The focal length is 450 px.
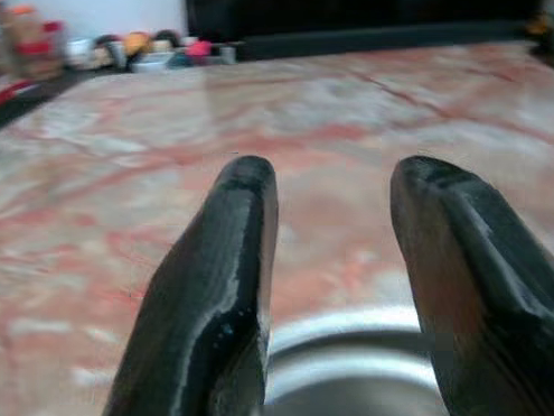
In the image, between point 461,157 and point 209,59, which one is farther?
point 209,59

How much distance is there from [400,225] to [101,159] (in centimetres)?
39.5

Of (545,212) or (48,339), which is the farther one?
(545,212)

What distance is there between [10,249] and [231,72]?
496 mm

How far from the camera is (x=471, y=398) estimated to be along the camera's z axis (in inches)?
2.63

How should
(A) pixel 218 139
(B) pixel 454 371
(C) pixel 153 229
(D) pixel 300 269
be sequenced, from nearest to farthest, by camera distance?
(B) pixel 454 371, (D) pixel 300 269, (C) pixel 153 229, (A) pixel 218 139

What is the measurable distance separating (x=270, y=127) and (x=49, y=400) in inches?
12.88

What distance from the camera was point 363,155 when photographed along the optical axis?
1.252ft

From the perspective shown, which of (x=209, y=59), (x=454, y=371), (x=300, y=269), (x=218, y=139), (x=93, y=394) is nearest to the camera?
(x=454, y=371)

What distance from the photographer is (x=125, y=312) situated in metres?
0.244

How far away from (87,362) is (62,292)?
66 millimetres

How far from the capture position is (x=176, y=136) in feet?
1.551

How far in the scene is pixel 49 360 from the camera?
22.0cm

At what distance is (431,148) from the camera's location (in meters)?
0.379

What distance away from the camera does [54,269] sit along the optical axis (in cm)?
28.6

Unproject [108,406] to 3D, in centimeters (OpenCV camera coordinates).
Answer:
(-2.3, 2.7, 6.4)

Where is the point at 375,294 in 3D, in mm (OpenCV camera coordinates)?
(50, 44, 235)

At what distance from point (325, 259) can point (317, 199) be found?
0.230ft

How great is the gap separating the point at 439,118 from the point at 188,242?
1.372 feet

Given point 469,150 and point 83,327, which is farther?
point 469,150

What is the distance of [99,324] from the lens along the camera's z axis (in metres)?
0.239

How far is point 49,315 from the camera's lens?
24.9 centimetres

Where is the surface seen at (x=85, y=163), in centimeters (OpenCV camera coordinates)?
(-18.3, -4.3, 43.6)
